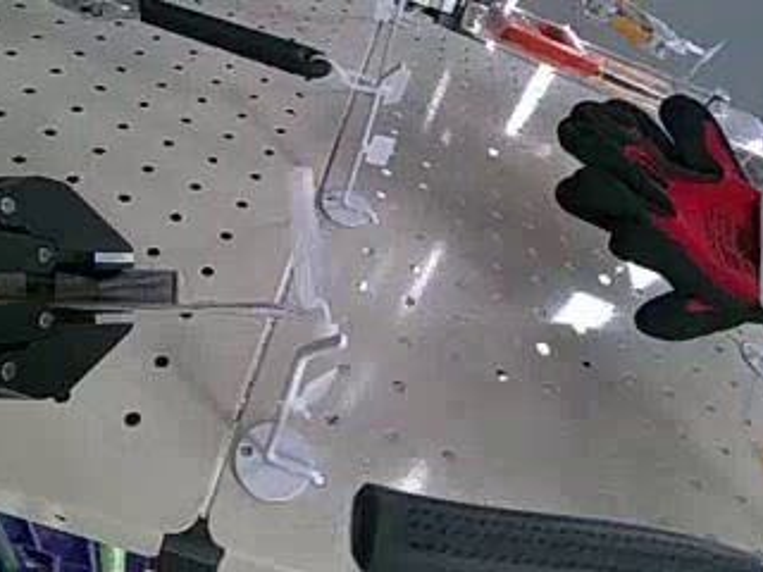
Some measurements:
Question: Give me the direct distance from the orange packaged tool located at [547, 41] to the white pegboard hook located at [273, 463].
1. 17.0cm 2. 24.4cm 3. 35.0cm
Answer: 3. 35.0cm

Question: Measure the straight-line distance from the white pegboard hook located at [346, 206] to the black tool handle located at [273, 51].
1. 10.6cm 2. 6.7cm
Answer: 1. 10.6cm

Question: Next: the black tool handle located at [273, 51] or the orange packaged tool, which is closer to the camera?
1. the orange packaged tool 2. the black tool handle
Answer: 2. the black tool handle

